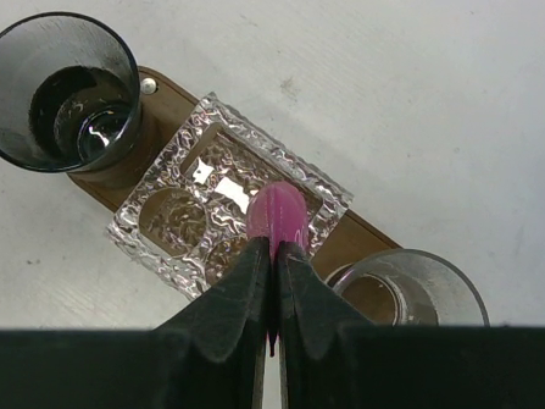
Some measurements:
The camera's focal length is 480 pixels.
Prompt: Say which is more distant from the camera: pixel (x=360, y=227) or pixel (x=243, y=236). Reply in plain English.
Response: The more distant is pixel (x=360, y=227).

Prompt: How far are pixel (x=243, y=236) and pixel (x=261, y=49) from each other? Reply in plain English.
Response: They're about 7.2 inches apart.

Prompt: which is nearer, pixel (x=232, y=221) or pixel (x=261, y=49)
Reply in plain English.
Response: pixel (x=232, y=221)

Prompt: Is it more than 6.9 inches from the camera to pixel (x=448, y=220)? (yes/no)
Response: yes

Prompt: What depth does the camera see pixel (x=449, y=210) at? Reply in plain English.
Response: Approximately 14.6 inches.

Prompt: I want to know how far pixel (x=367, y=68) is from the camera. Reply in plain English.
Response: Its depth is about 14.9 inches.

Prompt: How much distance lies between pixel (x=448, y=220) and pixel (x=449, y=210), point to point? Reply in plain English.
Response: Estimated: 0.3 inches.

